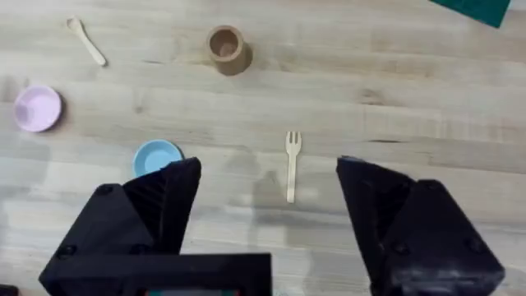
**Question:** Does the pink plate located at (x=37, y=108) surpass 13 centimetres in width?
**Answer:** no

